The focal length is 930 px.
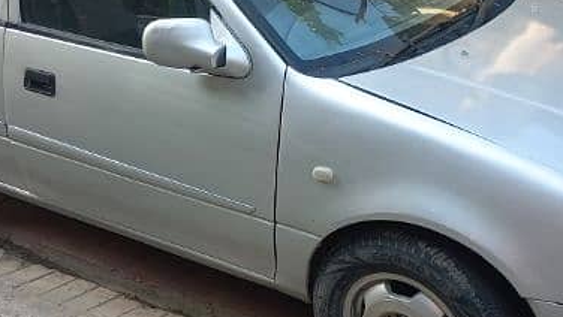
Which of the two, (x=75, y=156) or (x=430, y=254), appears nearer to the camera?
(x=430, y=254)

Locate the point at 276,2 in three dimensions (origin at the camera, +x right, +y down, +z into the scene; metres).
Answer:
(-0.02, -0.56, 3.29)

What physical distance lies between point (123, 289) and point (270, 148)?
1.37 m

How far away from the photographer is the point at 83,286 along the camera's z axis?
4.15 m

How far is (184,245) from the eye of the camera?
358 cm

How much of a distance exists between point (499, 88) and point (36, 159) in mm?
1962

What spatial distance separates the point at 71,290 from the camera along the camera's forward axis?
4104 mm

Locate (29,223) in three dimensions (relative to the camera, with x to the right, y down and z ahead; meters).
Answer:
(-1.31, 0.34, 4.82)

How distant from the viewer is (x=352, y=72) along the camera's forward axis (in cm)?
308

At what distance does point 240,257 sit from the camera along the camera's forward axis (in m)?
3.40

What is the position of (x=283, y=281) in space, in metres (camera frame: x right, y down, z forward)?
(0.01, 0.44, 3.32)

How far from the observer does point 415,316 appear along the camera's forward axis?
2988 millimetres

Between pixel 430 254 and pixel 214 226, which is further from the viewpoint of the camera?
pixel 214 226

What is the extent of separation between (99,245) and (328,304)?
5.70ft

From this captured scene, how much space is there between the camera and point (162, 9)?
3.41 m

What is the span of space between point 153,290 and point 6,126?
3.15 feet

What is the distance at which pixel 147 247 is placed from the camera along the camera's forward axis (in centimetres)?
455

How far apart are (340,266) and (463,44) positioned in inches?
36.7

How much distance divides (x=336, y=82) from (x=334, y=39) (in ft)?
0.92

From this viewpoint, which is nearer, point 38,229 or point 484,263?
point 484,263

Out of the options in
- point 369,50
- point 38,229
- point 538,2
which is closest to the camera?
point 369,50

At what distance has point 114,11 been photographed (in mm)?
3533

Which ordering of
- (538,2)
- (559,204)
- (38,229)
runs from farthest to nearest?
(38,229), (538,2), (559,204)
